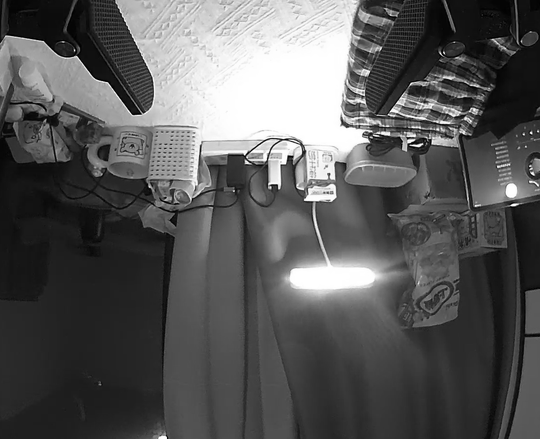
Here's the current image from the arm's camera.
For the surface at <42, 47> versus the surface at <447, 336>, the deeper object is the surface at <447, 336>.
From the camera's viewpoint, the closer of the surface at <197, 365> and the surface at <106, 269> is the surface at <197, 365>.
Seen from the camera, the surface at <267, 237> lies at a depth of 59.4 cm.
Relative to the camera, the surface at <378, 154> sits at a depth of 60.3 cm.
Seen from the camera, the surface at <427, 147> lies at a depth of 55.1 cm.
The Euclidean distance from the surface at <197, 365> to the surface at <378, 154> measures 55.3 cm.
